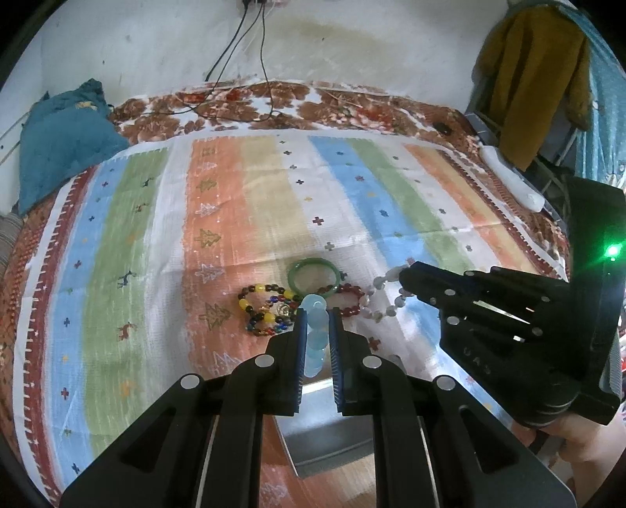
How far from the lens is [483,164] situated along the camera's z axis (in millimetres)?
856

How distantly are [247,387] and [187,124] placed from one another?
75.9 cm

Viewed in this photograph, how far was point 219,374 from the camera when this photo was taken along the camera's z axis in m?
0.238

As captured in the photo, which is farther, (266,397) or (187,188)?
(187,188)

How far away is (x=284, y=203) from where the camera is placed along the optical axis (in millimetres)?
434

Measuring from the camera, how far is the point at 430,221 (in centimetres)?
49.2

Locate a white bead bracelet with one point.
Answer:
(382, 299)

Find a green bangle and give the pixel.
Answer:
(313, 276)

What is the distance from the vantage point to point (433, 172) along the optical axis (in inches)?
25.99

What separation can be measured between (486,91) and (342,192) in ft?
3.991

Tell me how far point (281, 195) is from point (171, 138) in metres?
0.396

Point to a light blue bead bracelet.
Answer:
(315,336)

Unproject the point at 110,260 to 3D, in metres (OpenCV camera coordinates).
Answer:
(-0.340, 0.004, 0.288)

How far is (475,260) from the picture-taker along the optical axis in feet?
1.480

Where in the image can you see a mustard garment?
(536,78)

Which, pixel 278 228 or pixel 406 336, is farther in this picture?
pixel 278 228

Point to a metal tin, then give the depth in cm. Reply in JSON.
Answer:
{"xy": [325, 426], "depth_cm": 22.6}

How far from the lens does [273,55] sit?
2.135 ft

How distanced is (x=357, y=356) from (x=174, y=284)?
302mm

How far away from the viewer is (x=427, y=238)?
453 millimetres

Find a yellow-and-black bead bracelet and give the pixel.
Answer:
[264, 309]

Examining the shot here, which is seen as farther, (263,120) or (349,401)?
(263,120)

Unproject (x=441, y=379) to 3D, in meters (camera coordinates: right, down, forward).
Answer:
(0.041, 0.040, 0.064)
